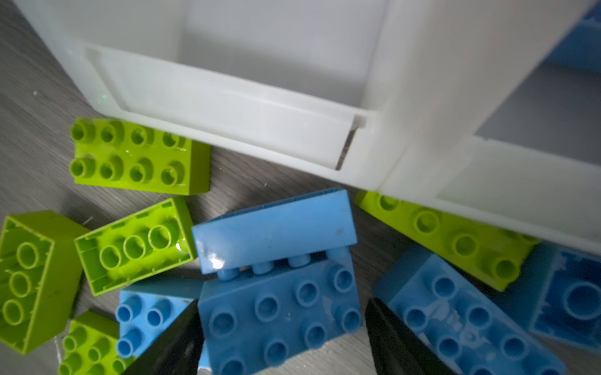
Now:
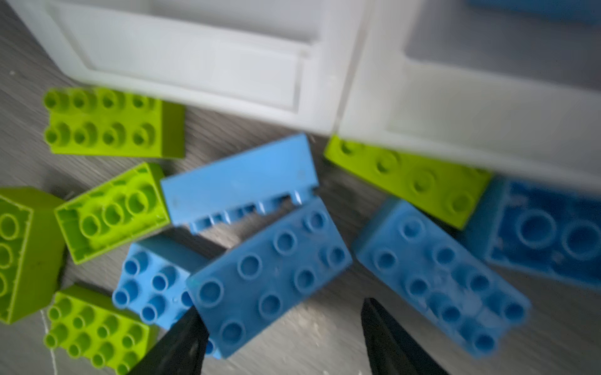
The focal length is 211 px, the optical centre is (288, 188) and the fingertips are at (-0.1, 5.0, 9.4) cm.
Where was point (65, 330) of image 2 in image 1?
[79, 359]
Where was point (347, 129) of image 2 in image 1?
[392, 191]
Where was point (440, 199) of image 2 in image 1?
[482, 262]
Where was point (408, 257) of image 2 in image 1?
[439, 314]
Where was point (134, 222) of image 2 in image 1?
[155, 255]
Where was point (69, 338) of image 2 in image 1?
[83, 368]
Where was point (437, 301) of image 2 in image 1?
[467, 361]
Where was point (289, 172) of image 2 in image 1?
[327, 229]
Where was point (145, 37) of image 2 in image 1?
[185, 87]
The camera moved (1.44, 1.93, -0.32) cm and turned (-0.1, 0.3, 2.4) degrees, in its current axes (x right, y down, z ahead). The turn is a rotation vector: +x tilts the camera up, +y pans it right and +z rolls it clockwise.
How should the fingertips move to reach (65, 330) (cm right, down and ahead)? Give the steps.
Match in image 1: (79, 359)
Lens distortion: small
Without the rotation = (79, 359) rotated by (0.1, -0.3, -2.4) degrees = (84, 368)
Shift in y = 368 - 330 = 38 px
Pixels from centre = 368 - 188 = 180 px
Depth = (focal length * move down - pixels from centre * move ahead) / shift = (211 * 1.93 - 180 * (-0.32)) / 38 = (407.23 - (-57.6)) / 38 = 464.83 / 38 = 12.2 cm
Right of the camera ~ -13.0 cm
Down from the camera ~ 7.8 cm
From the fingertips = (right, down, depth) - fingertips = (-13.0, 7.8, 12.2) - (-0.1, 5.0, 9.4) = (-12.9, 2.8, 2.8) cm
Would closing now pinch that exact spot? no
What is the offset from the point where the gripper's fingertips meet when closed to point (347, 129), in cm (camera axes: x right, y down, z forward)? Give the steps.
Match in image 1: (392, 191)
Lens distortion: small
Without the rotation = (392, 191) rotated by (0.1, -0.3, -2.4) degrees = (391, 186)
Shift in y = 186 - 129 = 57 px
Pixels from centre = 186 - 188 = -2 px
Depth = (focal length * move down - pixels from centre * move ahead) / shift = (211 * 1.93 - (-2) * (-0.32)) / 57 = (407.23 - 0.64) / 57 = 406.59 / 57 = 7.1 cm
Right of the camera = (x - centre x) * depth / focal length = (347 - 288) * 7.1 / 211 = 2.0 cm
Down from the camera = (y - centre y) * depth / focal length = (129 - 188) * 7.1 / 211 = -2.0 cm
From the fingertips = (right, down, depth) - fingertips = (2.0, -2.0, 7.1) - (-0.1, 5.0, 9.4) = (2.1, -7.0, -2.3) cm
Would closing now pinch that exact spot? no
